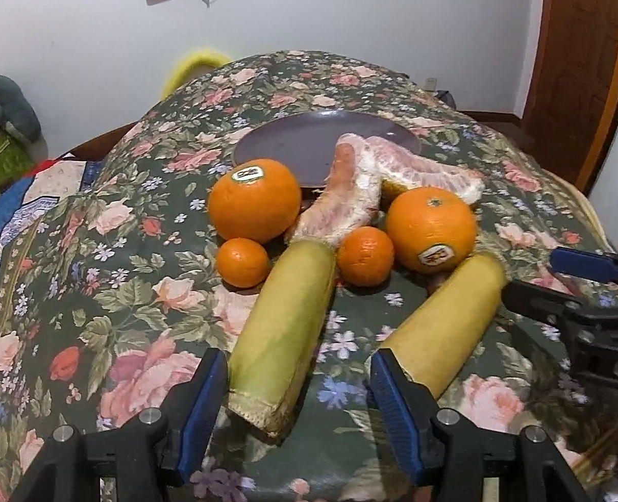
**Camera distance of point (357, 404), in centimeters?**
13.3cm

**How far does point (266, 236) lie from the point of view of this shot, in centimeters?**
20.9cm

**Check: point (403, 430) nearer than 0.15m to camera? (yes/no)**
Yes

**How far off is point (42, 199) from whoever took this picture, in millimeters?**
629mm

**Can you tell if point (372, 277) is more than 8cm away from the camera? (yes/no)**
Yes

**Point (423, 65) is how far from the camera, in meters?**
1.497m

